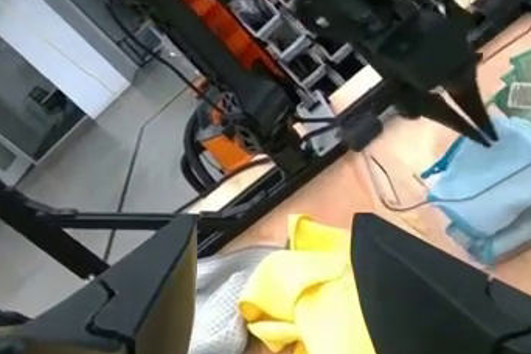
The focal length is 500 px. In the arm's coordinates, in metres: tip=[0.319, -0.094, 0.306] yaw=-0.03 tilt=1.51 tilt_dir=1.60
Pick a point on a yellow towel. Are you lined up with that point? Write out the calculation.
Yellow towel: pixel (300, 303)
Going straight down, the gripper lands: below the picture
Error right in the picture: about -0.147 m
Error up in the picture: about 0.299 m
Picture right, in the arm's axes = (cos(yaw), sin(yaw)) = (cos(-0.03), sin(-0.03)) = (1.000, -0.030)
Picture up, in the arm's axes = (-sin(yaw), cos(yaw)) = (0.030, 1.000)
Move = error right * picture right + error up * picture up = -0.147 * (1.000, -0.030) + 0.299 * (0.030, 1.000) = (-0.138, 0.303) m
Target = tip + move = (0.319, -0.094) + (-0.138, 0.303) = (0.181, 0.209) m
Length of the move = sqrt((-0.138)^2 + 0.303^2) = 0.333 m
Lined up (within 0.02 m)? 0.333 >= 0.02, so no
